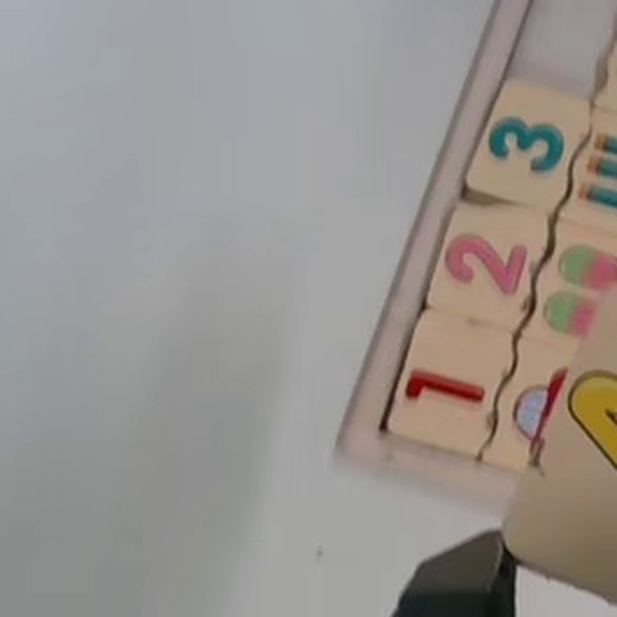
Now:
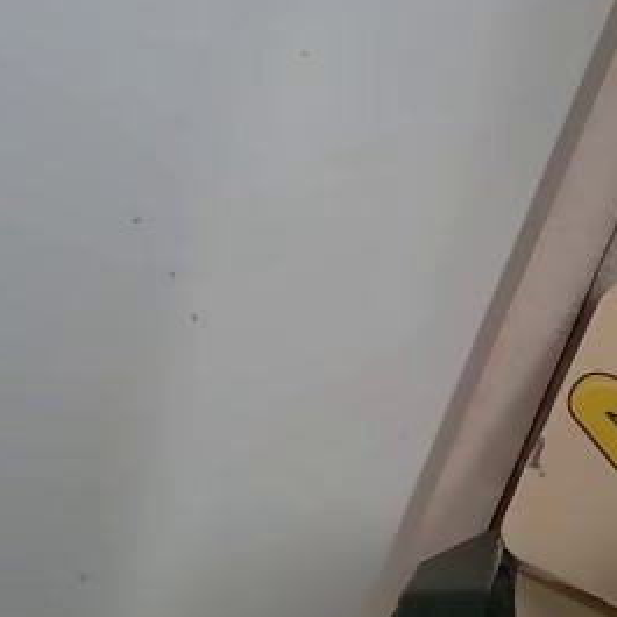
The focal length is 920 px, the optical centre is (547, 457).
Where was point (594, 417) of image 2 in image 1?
moved
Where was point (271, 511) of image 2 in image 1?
[404, 83]
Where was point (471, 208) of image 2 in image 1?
out of view
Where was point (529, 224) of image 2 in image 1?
out of view
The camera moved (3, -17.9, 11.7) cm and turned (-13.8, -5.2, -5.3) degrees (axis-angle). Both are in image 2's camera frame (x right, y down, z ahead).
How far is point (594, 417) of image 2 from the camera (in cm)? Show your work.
Same point in image 1: it moved, so can't triangulate
Depth by eye ~ 10.5 cm
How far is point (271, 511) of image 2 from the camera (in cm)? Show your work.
Same point in image 1: (404, 83)
Lens distortion: small
Corrected for the turn = (404, 83) rotated by (13.8, 5.2, 5.3) degrees = (525, -214)
Shift in y = -214 - 511 = -725 px
Pixels from centre = -214 - 457 = -671 px
Depth = (focal length * move down - pixels from centre * move ahead) / shift = (920 * (-17.9) - (-671) * 11.7) / (-725) = (-16468 - (-7850.7)) / (-725) = -8617.3 / (-725) = 11.9 cm
